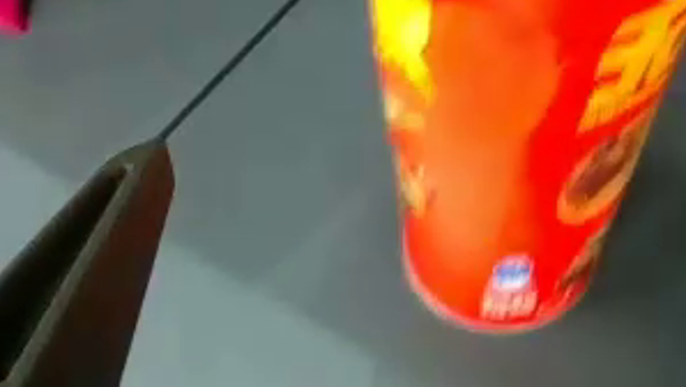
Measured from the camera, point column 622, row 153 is 170 millimeters away.
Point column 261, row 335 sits 251 millimeters from the camera.
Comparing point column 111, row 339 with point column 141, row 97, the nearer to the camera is point column 111, row 339.
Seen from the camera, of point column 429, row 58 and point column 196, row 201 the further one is point column 196, row 201.
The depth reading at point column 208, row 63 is 324 millimeters.
